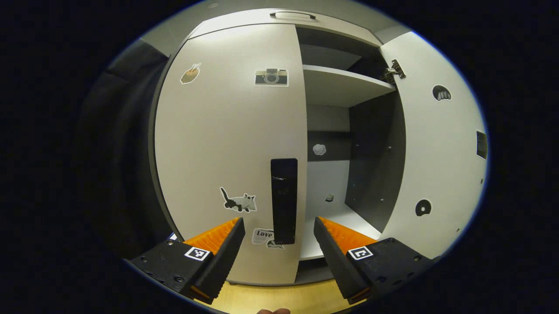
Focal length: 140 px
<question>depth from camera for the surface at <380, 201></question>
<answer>12.1 in</answer>
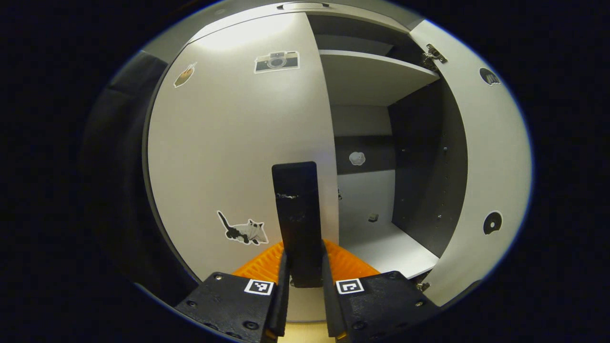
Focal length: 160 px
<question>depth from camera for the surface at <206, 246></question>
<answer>5.8 in</answer>
